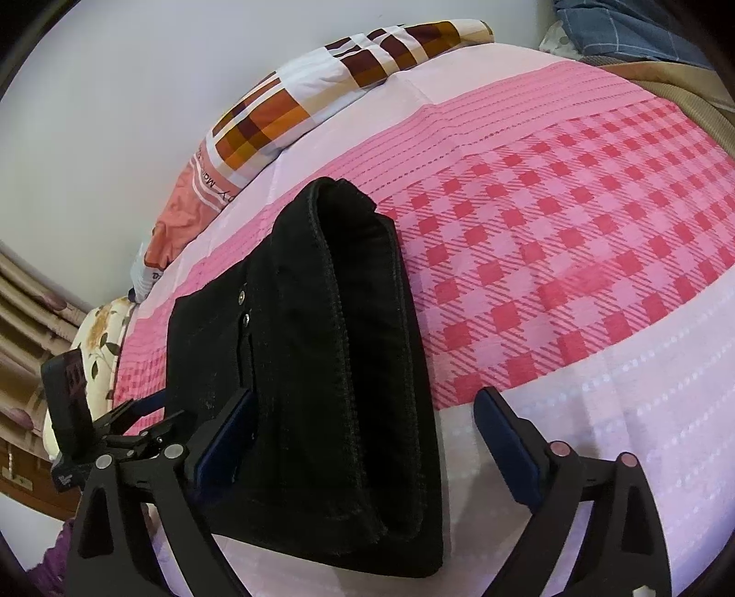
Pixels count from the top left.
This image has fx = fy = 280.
Q1. Report the depth value at the spot at pixel (x=564, y=264). [centimeters] Tell me briefly.
A1. Close to 11.3 cm.

Q2. Is the spot at pixel (x=477, y=485) at less than 19 cm from the camera?
A2. Yes

Q3. Tell me which of the spot at pixel (x=154, y=173) and the spot at pixel (x=171, y=375) is more distant from the lens. Tell me briefly.
A3. Farther: the spot at pixel (x=154, y=173)

Q4. how far away is the spot at pixel (x=427, y=436) from the camera in this shot
[centimeters] Tell me briefly.
A4. The depth is 10.8 cm.

Q5. In this picture, how far from the camera is the spot at pixel (x=256, y=217)? [centimeters] Tell me briefly.
A5. Somewhere near 35.3 cm.

Q6. Compute the depth of the spot at pixel (x=535, y=216) in camera coordinates. [centimeters] Tell me briefly.
A6. Roughly 13.2 cm from the viewpoint.

Q7. Work out how far the spot at pixel (x=256, y=217) is from the spot at pixel (x=154, y=173). [centimeters] Tell me briefly.
A7. ~49.7 cm

